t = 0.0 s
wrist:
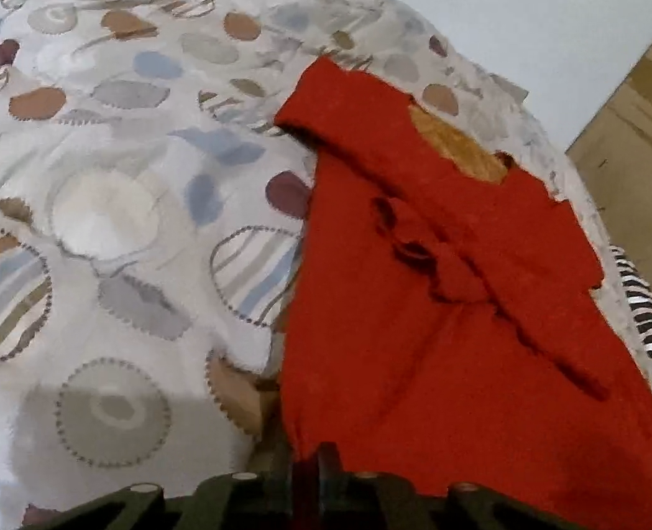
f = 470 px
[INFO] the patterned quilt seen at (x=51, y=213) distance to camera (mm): 231
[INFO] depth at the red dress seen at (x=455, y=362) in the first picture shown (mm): 266
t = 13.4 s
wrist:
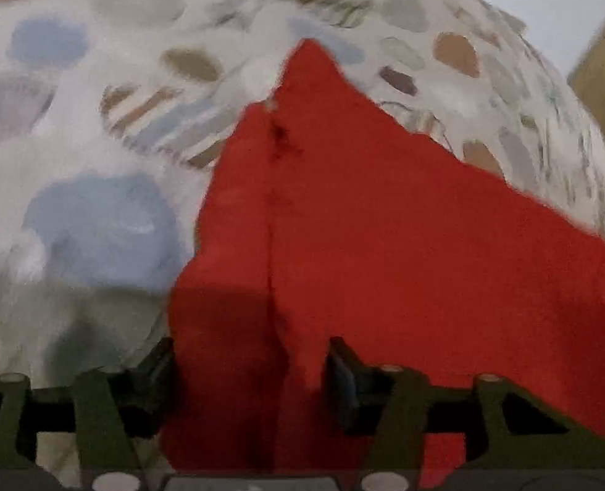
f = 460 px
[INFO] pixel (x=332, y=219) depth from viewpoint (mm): 193
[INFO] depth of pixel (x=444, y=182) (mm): 253
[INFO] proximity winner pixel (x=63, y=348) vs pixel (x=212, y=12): pixel (x=63, y=348)
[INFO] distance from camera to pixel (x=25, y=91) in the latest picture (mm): 186
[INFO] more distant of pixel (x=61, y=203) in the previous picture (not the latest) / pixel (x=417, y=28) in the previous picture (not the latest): pixel (x=417, y=28) in the previous picture (not the latest)
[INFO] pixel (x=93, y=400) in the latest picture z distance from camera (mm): 85
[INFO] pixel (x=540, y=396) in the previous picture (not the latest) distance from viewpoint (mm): 283
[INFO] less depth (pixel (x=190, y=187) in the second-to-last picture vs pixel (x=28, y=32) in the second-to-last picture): pixel (x=190, y=187) in the second-to-last picture
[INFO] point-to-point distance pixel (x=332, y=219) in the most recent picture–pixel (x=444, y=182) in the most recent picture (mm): 95
